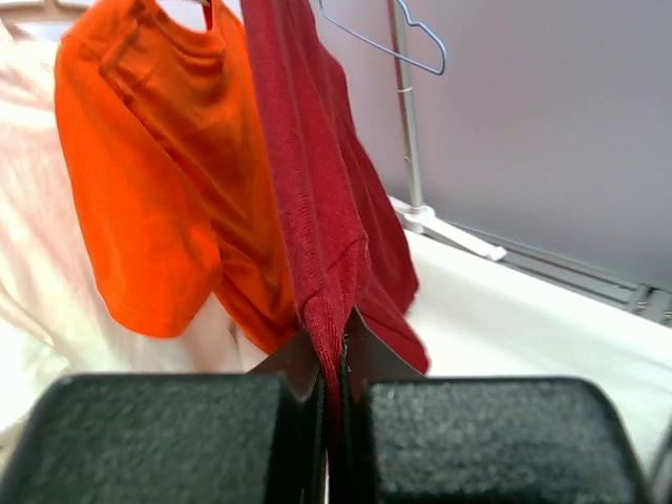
Query: Estimate how far from the lens pixel (618, 305) is.
[A] 117 mm [B] 1125 mm [C] 530 mm [D] 249 mm
Result: C
Query: Estimate how far from the lens pixel (454, 372) is.
[A] 488 mm [B] 158 mm [C] 90 mm [D] 278 mm
Result: A
Query: Estimate how far from the lens pixel (476, 240) is.
[A] 667 mm [B] 405 mm [C] 246 mm
Result: A
Query: Estimate how far from the lens pixel (154, 153) is.
[A] 339 mm [B] 590 mm
Result: A
Query: Estimate how far from the lens pixel (83, 116) is.
[A] 118 mm [B] 189 mm [C] 487 mm [D] 303 mm
Result: D
Query: Estimate how far from the lens pixel (647, 432) is.
[A] 392 mm [B] 97 mm [C] 788 mm [D] 195 mm
Result: A
Query: How far are pixel (618, 305) and pixel (154, 153) from each other?
[A] 572 mm [B] 1931 mm [C] 1050 mm [D] 311 mm
Result: A
